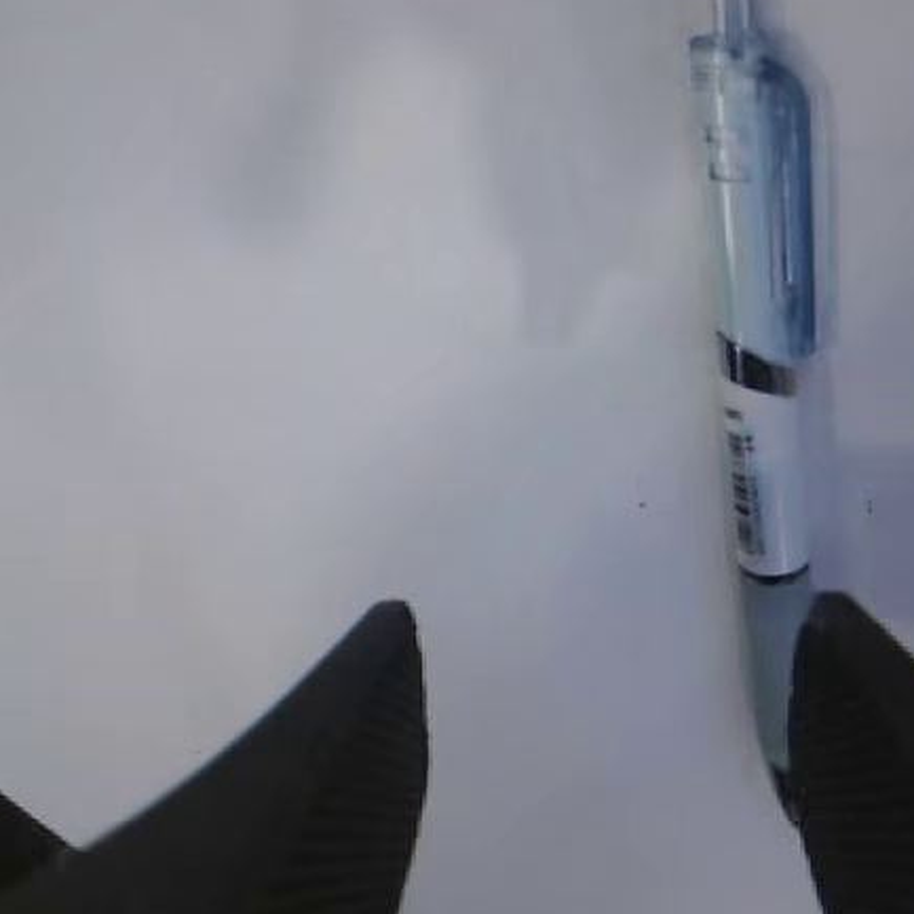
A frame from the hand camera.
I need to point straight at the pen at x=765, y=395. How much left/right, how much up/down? 2.6 centimetres right, then 1.1 centimetres up
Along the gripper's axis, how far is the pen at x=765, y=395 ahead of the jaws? 4.2 centimetres
